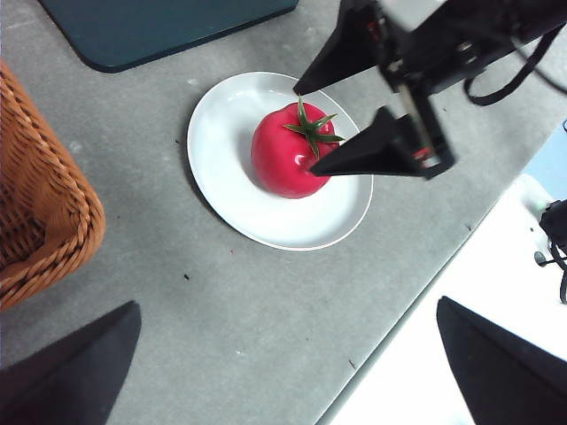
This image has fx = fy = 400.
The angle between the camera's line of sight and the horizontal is 59 degrees.
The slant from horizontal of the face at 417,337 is 0 degrees.
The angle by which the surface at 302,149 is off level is 11 degrees.
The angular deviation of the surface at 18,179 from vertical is 23 degrees.
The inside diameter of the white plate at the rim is 0.177 metres.
